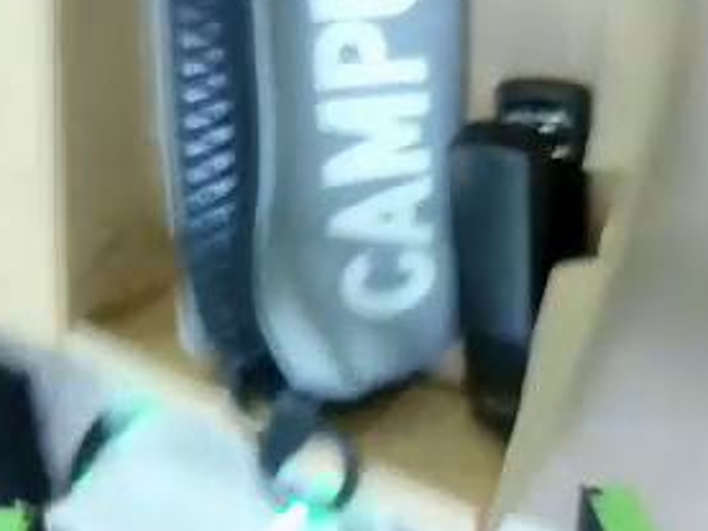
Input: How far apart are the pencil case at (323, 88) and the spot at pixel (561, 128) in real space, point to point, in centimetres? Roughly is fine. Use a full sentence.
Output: The 3D distance between the pencil case at (323, 88) and the spot at pixel (561, 128) comes to 8 cm.
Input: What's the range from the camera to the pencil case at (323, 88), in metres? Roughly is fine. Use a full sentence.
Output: Along the camera's viewing axis, the pencil case at (323, 88) is 0.30 m out.
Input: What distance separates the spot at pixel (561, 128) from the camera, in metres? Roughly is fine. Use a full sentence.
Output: The depth of the spot at pixel (561, 128) is 0.29 m.
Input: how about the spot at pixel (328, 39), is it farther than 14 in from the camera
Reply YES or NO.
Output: NO
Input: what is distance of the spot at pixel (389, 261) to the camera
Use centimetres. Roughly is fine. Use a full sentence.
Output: The camera is separated from the spot at pixel (389, 261) by 32 cm.
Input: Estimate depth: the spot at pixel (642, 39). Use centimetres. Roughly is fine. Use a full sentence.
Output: From the viewpoint of this photo, the spot at pixel (642, 39) is 22 cm away.
